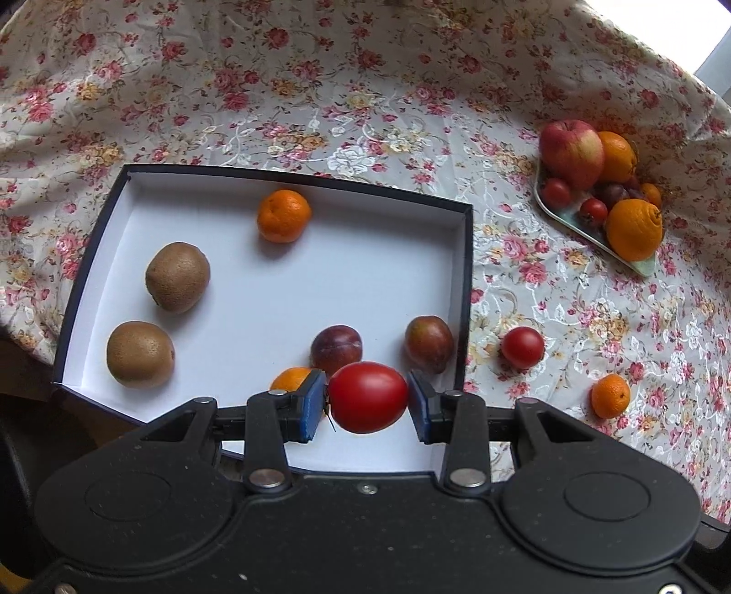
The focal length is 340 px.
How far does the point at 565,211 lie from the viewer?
1.024 ft

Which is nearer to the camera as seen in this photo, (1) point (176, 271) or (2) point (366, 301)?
(1) point (176, 271)

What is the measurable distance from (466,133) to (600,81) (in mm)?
188

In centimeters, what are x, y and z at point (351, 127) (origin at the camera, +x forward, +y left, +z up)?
(32.9, 1.9, 17.9)

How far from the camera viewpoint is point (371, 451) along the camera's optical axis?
0.756 ft

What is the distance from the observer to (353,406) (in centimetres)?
12.7

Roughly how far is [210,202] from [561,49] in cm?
41.7

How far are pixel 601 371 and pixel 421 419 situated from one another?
25.9cm

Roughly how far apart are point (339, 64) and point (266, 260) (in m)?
0.247

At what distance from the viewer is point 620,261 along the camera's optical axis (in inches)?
12.04

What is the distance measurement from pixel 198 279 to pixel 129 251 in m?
0.108

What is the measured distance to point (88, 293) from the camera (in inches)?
8.98

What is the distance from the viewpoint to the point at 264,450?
0.069 metres

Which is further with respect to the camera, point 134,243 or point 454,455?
point 134,243

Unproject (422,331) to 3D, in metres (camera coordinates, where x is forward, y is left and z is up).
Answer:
(0.231, -0.036, -0.023)

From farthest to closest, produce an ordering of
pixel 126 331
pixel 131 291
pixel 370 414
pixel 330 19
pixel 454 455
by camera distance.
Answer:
pixel 330 19, pixel 131 291, pixel 126 331, pixel 370 414, pixel 454 455

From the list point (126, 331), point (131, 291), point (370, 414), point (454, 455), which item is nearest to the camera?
point (454, 455)

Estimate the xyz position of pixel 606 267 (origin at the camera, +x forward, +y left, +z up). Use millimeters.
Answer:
(298, -251, 32)

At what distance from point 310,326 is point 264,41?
0.309m

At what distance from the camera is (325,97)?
33.6cm

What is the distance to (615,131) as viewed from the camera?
11.68 inches

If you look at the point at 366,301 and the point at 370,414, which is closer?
the point at 370,414

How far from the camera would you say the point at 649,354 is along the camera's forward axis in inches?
10.65
